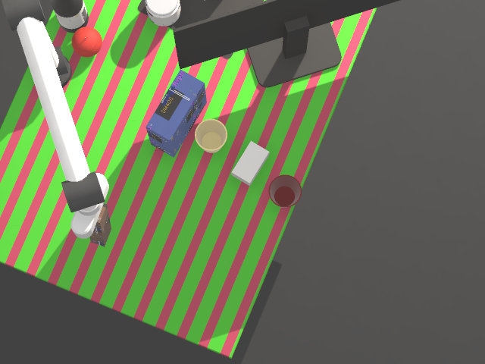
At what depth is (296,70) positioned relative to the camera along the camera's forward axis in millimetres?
4444

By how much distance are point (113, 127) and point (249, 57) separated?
382 mm

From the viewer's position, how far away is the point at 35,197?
4.406m

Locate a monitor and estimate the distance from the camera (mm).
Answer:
(273, 36), 4294 mm

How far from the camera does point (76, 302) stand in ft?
16.870

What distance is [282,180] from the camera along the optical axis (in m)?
4.361

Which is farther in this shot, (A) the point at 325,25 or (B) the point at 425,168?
(B) the point at 425,168

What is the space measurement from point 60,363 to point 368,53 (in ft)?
4.192

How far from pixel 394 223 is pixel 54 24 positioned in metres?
1.259

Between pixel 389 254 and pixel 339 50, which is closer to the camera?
pixel 339 50

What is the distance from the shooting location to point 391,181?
5.196 meters

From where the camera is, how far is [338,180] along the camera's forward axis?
519.8 cm

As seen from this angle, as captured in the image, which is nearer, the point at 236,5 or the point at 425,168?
the point at 236,5

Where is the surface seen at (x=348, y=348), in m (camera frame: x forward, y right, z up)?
(5.117, 0.303, -0.478)

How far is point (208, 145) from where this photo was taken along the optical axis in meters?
4.421

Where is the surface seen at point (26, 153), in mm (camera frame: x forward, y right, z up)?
(4424, -537, 71)

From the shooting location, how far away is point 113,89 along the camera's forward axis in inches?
175.21

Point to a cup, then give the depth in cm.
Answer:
[211,135], 442.6 cm

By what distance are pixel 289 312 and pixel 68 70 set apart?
3.674 ft
